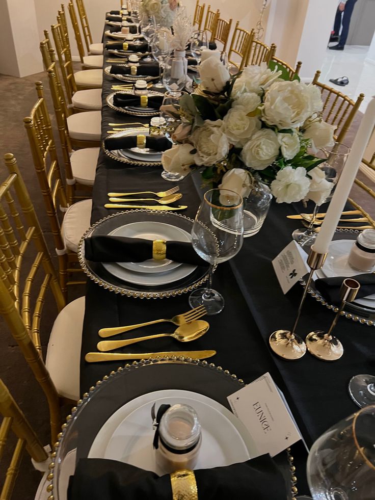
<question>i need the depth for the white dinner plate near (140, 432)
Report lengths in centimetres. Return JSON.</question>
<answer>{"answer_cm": 86.2}</answer>
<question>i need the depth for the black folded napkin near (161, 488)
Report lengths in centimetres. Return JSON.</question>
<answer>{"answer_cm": 76.7}</answer>
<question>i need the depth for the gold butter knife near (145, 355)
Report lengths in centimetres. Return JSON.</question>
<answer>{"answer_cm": 99.9}</answer>
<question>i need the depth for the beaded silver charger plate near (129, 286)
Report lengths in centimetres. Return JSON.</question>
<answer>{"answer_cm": 111.4}</answer>
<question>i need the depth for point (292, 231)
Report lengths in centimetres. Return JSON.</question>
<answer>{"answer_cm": 137.9}</answer>
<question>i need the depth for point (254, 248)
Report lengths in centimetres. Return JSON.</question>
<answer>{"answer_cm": 129.7}</answer>
